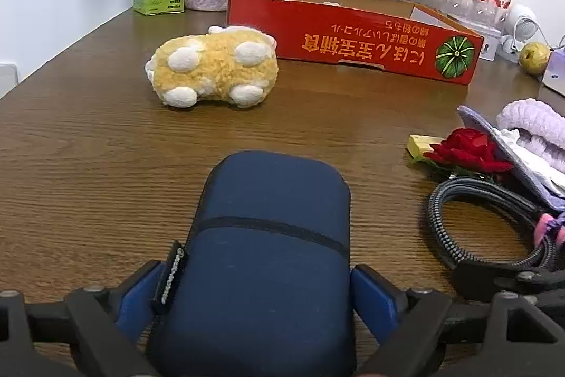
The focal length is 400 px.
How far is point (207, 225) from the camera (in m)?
0.153
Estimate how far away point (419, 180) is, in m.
0.256
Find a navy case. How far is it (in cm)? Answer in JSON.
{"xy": [267, 235], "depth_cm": 14.7}
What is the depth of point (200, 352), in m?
0.111
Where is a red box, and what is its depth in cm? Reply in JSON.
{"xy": [314, 23], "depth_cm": 41.7}
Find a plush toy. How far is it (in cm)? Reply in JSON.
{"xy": [229, 64], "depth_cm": 29.1}
